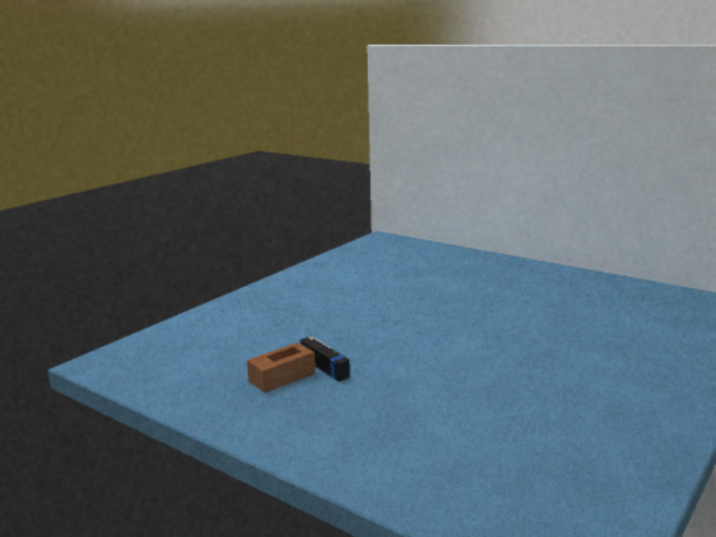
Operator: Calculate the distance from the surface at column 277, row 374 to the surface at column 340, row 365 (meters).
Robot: ~0.077 metres
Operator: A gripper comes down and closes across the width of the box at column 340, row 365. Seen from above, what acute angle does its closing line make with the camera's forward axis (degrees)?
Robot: ~54 degrees
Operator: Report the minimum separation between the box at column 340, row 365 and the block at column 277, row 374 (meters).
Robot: ~0.009 metres
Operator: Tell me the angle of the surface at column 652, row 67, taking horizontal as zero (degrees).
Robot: ~90 degrees
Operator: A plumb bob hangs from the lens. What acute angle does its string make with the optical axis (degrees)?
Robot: ~70 degrees
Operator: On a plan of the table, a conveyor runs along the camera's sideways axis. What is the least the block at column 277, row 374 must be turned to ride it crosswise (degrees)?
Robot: ~53 degrees
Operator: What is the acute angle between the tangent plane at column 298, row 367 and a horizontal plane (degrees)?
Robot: ~89 degrees
